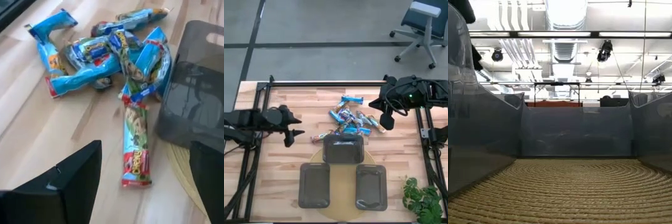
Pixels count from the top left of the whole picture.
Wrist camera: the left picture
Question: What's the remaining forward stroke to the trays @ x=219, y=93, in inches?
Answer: About 9.8 in along the axis.

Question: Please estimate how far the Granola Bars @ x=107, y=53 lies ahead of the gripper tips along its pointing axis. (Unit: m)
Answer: Roughly 0.250 m.

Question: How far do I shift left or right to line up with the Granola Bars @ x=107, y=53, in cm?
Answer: 4.4 cm left, more or less.

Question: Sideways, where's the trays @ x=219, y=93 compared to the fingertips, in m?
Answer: Looks like 0.150 m right.

